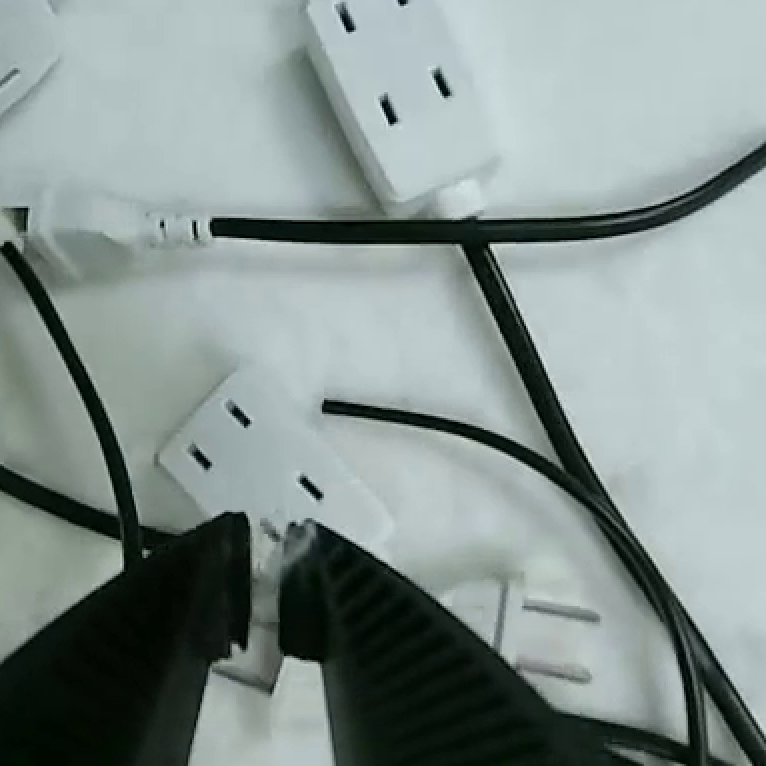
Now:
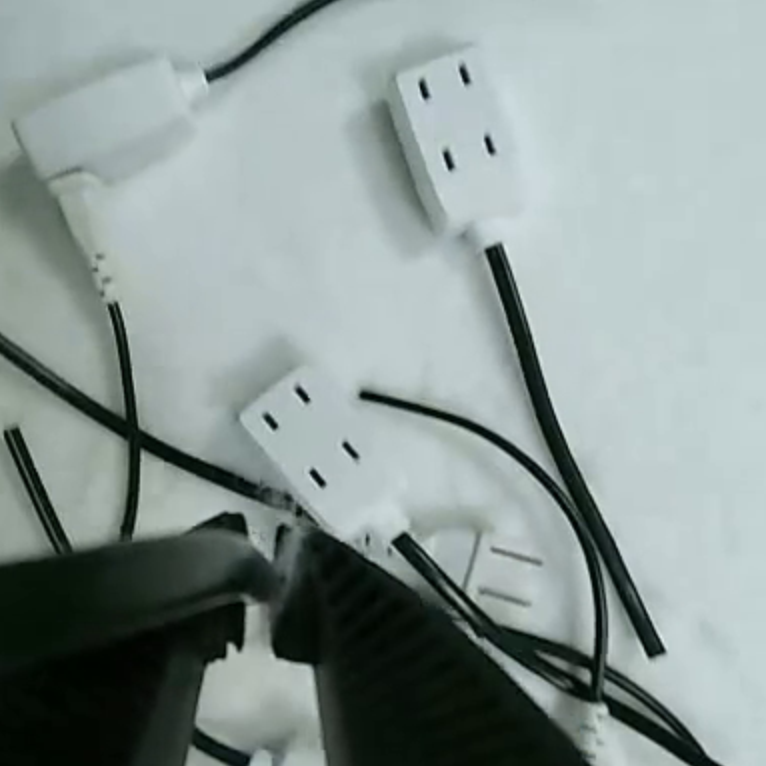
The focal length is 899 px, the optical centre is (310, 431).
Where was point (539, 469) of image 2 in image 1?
[575, 487]
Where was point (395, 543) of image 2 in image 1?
hidden
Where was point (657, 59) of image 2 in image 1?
out of view
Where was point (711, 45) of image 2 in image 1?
out of view
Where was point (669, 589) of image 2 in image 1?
out of view
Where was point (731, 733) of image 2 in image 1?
out of view
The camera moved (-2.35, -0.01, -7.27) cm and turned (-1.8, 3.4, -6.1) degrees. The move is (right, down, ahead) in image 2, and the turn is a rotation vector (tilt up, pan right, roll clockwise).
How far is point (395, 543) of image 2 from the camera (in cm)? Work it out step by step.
Same point in image 1: hidden, so can't triangulate
Depth by eye ≈ 26.1 cm
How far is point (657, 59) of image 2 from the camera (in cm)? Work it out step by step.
Same point in image 1: out of view, so can't triangulate
Depth by eye ≈ 27.0 cm
